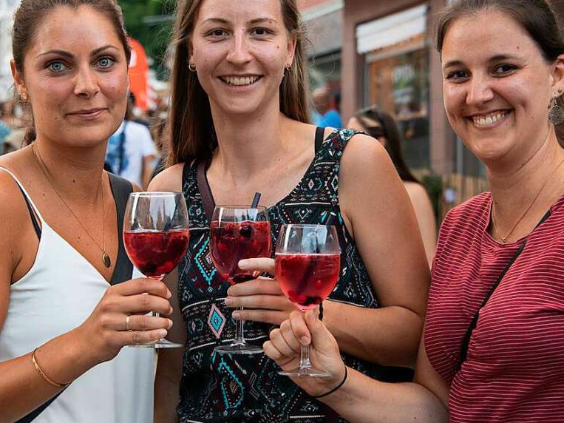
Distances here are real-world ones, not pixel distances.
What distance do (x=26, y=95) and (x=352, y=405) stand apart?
1282mm

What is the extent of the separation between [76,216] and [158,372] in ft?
1.92

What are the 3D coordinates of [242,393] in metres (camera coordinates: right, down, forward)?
(-0.11, 0.51, 2.55)

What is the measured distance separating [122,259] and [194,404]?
1.54 feet

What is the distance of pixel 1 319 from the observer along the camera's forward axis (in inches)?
91.3

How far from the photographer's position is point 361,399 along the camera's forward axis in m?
2.42

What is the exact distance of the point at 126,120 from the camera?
9.34 meters

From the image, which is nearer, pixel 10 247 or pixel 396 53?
pixel 10 247

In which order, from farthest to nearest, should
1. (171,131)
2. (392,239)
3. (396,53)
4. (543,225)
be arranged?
(396,53) → (171,131) → (392,239) → (543,225)

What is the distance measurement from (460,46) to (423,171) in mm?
10405

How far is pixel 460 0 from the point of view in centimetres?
247

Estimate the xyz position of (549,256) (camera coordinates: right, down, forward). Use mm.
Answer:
(618, 103, 2147)

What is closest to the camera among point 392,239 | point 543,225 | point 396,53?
point 543,225

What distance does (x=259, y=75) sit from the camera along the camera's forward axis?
9.01 ft

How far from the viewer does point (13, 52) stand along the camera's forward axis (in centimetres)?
265

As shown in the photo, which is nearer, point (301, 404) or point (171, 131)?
point (301, 404)

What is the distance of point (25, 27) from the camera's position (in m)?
2.57

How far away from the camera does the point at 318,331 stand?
225 centimetres

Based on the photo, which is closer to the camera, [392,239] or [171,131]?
[392,239]

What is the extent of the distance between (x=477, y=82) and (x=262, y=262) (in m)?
0.71

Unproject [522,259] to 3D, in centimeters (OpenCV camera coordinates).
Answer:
(58, 11, 223)

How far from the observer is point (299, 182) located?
2724 millimetres

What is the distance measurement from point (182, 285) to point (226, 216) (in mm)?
428
